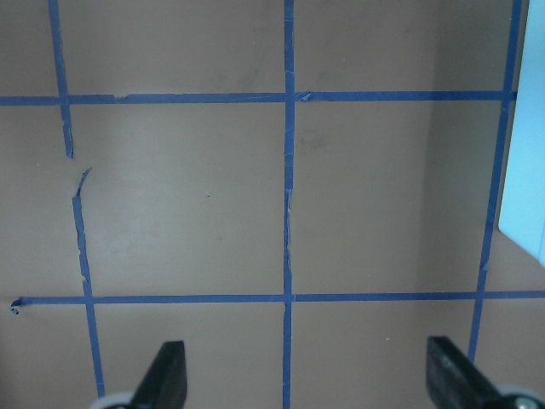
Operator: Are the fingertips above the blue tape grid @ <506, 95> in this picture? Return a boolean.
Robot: False.
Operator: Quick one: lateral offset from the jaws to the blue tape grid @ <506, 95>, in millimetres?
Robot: The left/right displacement of the blue tape grid @ <506, 95> relative to the tool tip is 241 millimetres right.
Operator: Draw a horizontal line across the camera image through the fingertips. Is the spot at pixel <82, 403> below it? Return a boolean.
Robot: True.
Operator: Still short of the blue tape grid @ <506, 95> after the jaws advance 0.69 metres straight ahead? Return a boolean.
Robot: false
